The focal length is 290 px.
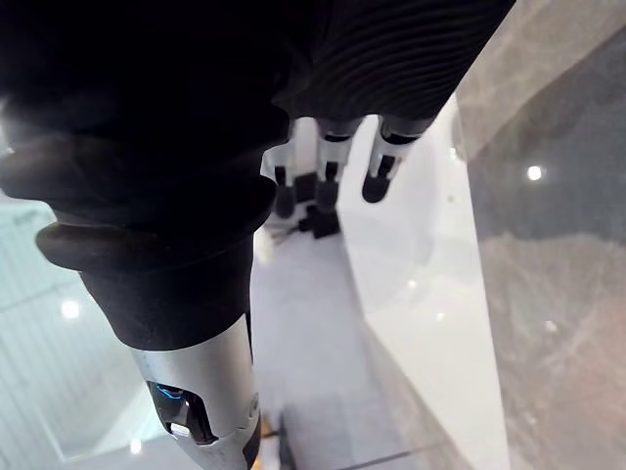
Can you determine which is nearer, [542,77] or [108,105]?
[108,105]

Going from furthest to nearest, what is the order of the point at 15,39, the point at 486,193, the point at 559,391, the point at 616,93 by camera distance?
the point at 486,193 → the point at 559,391 → the point at 616,93 → the point at 15,39

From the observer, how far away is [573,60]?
8.5 centimetres

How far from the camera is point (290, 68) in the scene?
50 millimetres

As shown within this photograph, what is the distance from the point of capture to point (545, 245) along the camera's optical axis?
109 mm

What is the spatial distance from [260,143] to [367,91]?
4.6 cm

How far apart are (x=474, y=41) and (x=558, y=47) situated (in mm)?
43

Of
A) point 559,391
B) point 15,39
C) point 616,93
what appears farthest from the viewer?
point 559,391

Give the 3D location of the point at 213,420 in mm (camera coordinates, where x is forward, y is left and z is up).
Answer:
(85, 26, -49)

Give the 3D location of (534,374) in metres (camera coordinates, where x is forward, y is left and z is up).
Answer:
(0.116, -0.090, -0.049)

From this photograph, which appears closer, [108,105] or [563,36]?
[108,105]

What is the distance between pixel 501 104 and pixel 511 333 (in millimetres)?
91

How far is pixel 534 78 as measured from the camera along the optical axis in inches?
3.93

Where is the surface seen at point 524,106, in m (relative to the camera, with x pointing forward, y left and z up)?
(0.107, -0.080, 0.052)

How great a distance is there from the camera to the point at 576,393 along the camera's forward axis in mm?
101

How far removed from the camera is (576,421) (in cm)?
10.1

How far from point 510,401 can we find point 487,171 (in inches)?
4.25

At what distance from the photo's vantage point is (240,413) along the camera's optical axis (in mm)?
91

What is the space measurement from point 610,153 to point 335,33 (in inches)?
3.40

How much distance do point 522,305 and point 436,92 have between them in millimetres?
80

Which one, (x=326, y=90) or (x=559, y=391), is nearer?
(x=326, y=90)

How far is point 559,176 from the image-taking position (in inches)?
4.01

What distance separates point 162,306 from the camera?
0.06m
